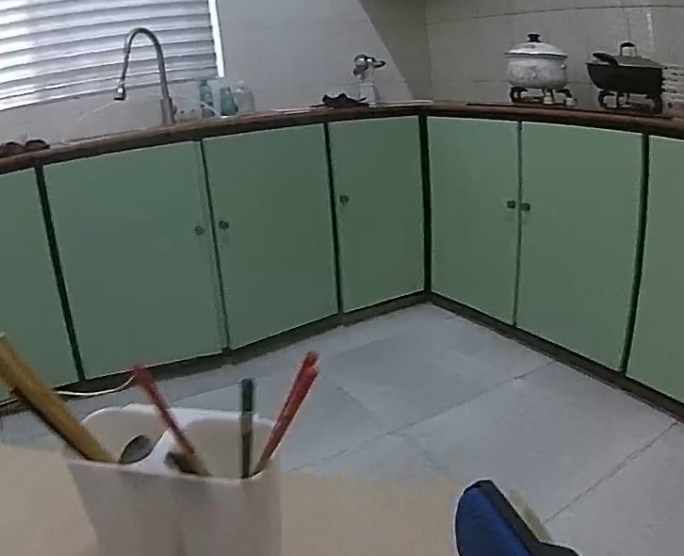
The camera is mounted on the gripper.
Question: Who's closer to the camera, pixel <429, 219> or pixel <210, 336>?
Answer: Pixel <210, 336> is in front.

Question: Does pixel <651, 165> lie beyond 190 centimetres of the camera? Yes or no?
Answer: no

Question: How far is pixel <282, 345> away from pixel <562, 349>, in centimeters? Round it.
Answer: Close to 97 centimetres.

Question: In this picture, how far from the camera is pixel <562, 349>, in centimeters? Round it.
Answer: About 180 centimetres from the camera.

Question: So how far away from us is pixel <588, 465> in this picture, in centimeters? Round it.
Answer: Somewhere near 129 centimetres.

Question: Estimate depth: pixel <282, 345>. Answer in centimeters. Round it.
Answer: 202 centimetres.

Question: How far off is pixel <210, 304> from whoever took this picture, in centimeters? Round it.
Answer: 181 centimetres.

